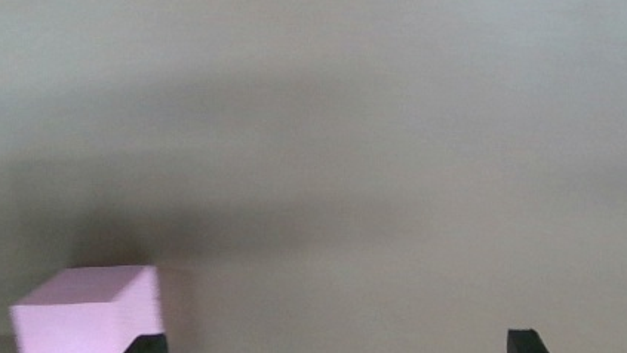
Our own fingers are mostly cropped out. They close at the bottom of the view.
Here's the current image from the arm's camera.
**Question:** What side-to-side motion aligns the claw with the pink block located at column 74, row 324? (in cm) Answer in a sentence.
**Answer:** Measured left/right from the fingertips, the pink block located at column 74, row 324 sits 16.9 centimeters left.

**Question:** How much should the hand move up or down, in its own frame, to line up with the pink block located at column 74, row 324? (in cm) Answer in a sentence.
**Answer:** For the arm to point straight at the pink block located at column 74, row 324, its up/down shift in the tool frame is 7.5 centimeters down.

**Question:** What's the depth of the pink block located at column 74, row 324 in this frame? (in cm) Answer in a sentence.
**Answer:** The depth at the pink block located at column 74, row 324 is 34.2 centimeters.

